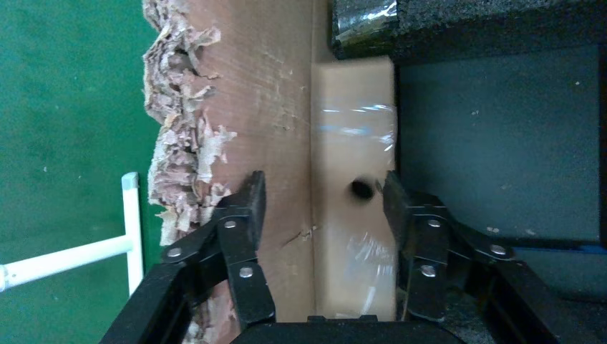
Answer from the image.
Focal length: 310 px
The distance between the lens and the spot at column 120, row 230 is 117.3 cm.
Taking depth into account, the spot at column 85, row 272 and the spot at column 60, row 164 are 44.0 cm apart.
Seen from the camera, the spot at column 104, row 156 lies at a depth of 116.8 cm.
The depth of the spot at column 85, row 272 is 119.6 cm.
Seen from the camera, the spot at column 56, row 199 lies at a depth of 125.3 cm.
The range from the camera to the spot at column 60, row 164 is 123.5 cm.
